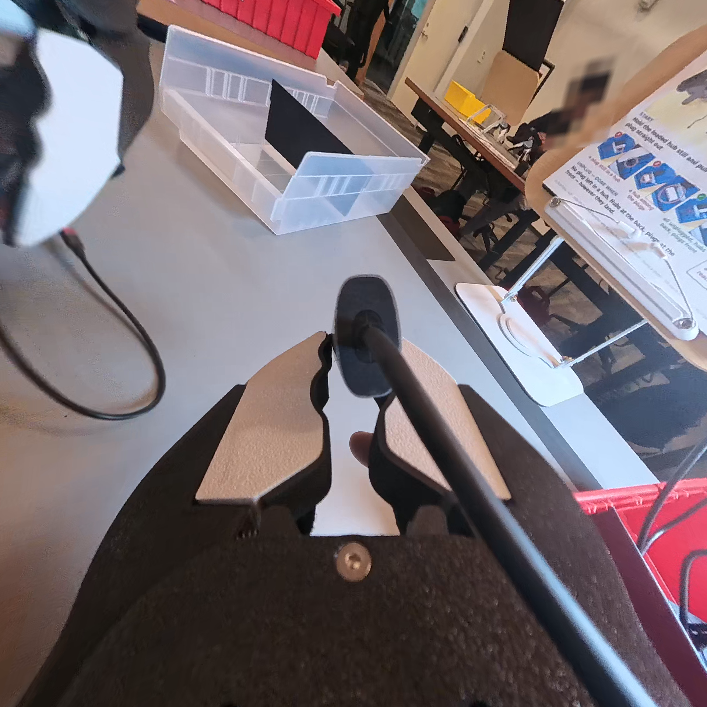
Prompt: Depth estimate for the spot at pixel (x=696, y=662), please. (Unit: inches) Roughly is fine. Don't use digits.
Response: seven inches

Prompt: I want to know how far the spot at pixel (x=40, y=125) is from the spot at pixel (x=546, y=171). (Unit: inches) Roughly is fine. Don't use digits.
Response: nineteen inches

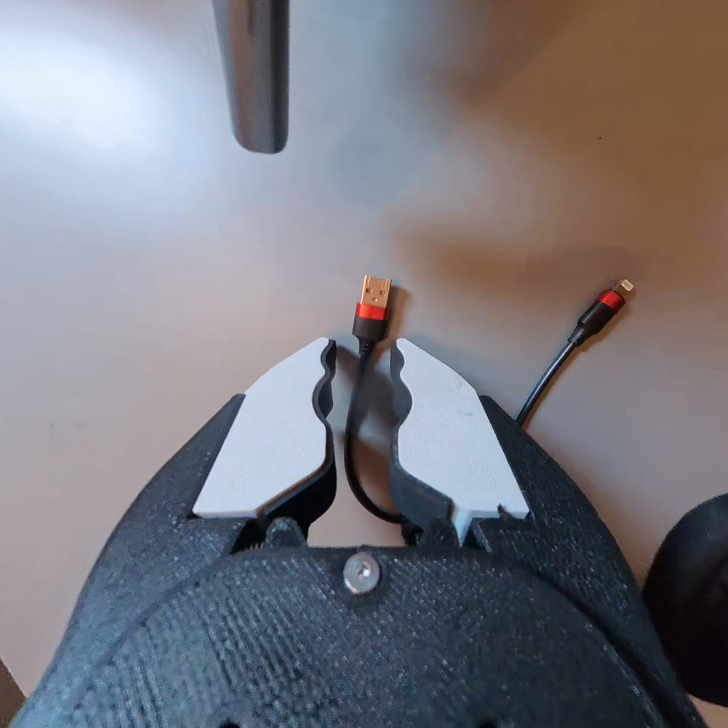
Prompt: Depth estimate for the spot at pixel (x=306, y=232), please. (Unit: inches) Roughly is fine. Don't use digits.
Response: five inches

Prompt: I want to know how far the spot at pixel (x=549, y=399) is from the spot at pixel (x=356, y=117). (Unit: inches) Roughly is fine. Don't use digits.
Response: six inches

